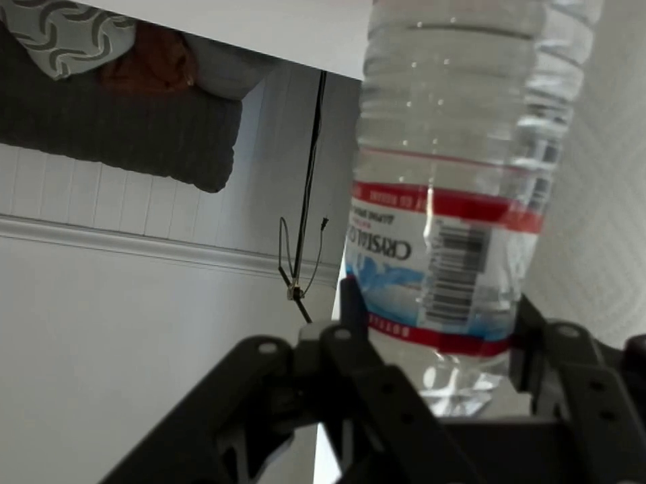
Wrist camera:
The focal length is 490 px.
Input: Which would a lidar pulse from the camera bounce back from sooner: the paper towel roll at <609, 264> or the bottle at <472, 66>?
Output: the bottle
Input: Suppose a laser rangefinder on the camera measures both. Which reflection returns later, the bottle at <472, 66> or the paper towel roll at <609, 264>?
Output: the paper towel roll
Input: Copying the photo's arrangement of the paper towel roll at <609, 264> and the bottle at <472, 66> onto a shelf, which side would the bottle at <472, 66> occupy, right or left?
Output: left
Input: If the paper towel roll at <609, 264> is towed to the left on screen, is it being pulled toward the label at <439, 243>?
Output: yes
